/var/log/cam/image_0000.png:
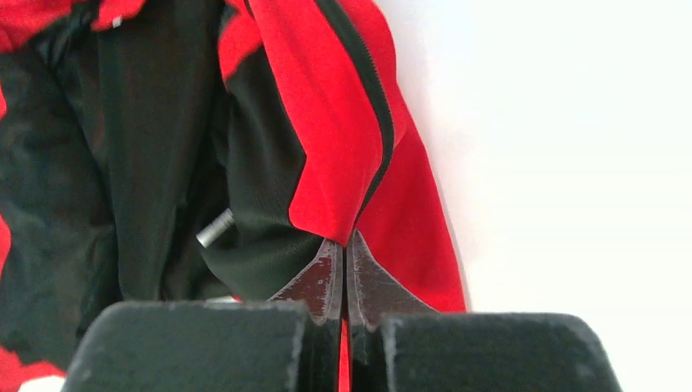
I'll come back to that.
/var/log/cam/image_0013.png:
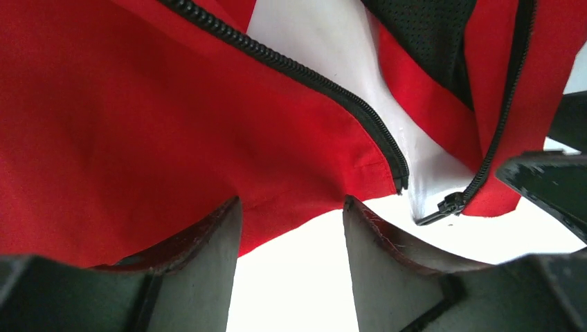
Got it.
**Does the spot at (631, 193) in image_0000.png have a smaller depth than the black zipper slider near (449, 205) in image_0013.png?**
no

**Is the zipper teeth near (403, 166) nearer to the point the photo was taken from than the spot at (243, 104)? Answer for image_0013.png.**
no

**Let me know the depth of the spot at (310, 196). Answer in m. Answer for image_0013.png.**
0.155 m

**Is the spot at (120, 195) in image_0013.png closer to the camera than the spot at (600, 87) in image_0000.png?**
yes

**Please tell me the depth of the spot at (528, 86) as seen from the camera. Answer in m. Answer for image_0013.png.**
0.132 m

